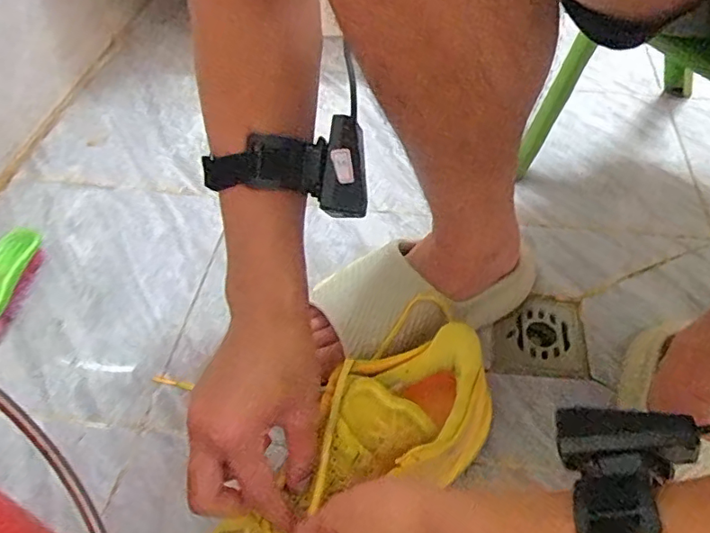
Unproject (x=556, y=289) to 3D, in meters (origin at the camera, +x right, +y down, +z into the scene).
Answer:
(0.234, 0.027, 0.611)

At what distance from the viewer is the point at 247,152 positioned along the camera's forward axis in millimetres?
367

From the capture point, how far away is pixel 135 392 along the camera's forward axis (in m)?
0.561

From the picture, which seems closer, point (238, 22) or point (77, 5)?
point (238, 22)

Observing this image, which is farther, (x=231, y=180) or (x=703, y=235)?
(x=703, y=235)

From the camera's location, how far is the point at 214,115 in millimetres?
381

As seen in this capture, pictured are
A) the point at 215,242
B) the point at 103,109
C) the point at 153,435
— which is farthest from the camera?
the point at 103,109

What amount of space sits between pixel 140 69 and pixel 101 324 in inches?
22.40

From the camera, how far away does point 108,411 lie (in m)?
0.551

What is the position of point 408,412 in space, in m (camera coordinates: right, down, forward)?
(0.042, 0.110, 0.414)

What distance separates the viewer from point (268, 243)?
1.207 ft

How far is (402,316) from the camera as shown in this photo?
0.494 m

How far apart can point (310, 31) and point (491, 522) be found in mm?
323

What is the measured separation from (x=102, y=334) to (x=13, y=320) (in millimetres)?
103

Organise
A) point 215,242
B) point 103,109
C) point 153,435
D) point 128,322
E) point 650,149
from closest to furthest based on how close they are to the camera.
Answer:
point 153,435 → point 128,322 → point 215,242 → point 650,149 → point 103,109

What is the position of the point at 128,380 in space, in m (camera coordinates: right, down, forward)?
(-0.222, 0.112, 0.567)

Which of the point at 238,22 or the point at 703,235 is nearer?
the point at 238,22

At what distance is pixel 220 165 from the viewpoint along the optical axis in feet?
1.219

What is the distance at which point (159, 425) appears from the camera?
534 mm

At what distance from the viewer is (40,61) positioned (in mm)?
834

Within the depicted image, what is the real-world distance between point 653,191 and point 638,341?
267 millimetres

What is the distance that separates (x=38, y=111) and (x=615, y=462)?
873 mm

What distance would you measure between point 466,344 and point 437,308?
6.5 centimetres
